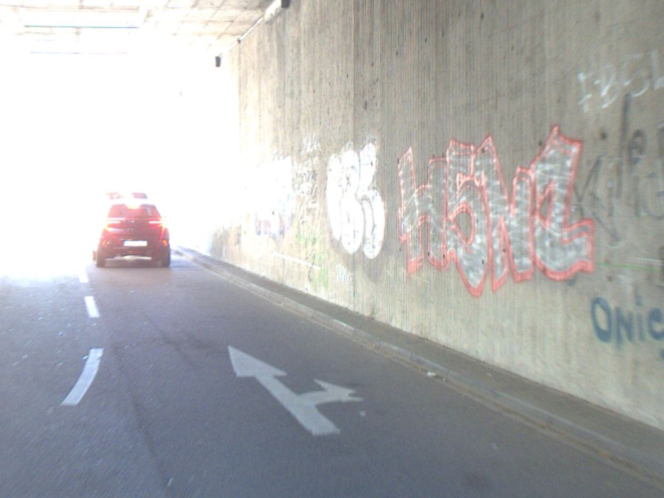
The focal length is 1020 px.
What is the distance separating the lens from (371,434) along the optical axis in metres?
7.32

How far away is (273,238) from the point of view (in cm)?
1928

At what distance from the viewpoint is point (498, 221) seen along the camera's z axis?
956 centimetres

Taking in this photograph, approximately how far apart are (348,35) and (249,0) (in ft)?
14.1

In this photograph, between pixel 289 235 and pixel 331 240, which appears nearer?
pixel 331 240

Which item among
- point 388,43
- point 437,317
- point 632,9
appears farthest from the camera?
point 388,43

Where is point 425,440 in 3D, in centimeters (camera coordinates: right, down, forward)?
(63, 125, 711)

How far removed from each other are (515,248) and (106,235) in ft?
52.4

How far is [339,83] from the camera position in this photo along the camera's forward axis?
1465 centimetres

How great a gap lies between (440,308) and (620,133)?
12.7 ft

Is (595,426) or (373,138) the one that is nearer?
(595,426)

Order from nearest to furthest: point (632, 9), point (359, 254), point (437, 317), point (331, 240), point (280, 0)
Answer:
point (632, 9) < point (437, 317) < point (359, 254) < point (331, 240) < point (280, 0)

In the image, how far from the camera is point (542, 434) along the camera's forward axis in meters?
7.48

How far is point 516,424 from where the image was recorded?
7734 millimetres

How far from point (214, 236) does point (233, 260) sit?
2886mm

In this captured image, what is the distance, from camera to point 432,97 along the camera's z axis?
11.0 meters

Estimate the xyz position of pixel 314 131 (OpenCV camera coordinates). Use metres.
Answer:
(-0.28, -1.76, 16.15)

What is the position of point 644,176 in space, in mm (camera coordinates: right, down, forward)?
(2079, -468, 6995)

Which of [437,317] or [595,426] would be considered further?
[437,317]

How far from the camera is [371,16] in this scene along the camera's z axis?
13.2 meters

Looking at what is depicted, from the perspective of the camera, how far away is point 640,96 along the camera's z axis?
7241 millimetres

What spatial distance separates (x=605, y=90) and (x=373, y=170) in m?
5.62

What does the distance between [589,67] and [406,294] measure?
15.3 feet
